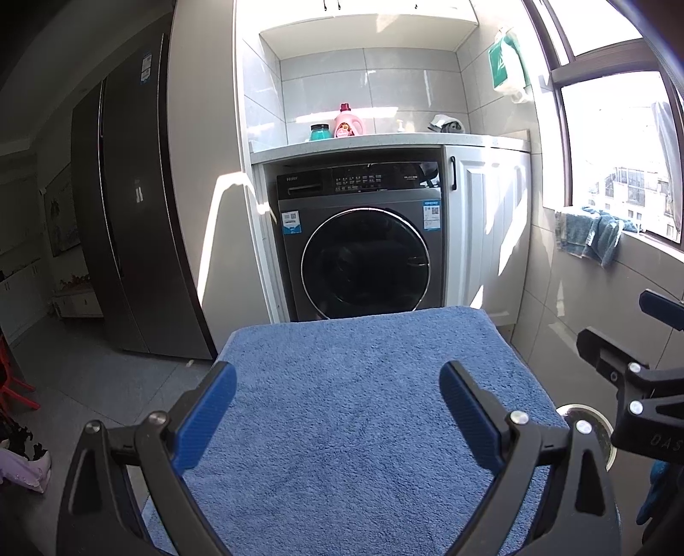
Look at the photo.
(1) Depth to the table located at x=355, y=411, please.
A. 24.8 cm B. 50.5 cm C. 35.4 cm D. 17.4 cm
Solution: C
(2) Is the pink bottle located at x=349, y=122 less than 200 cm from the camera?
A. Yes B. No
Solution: A
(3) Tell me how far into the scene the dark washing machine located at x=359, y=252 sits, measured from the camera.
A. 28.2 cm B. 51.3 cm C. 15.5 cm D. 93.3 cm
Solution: D
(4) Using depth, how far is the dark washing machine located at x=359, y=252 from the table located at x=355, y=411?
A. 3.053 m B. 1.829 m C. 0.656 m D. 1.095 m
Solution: C
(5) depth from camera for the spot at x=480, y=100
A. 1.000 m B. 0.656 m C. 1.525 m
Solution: A
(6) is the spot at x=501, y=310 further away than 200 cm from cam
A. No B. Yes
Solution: A
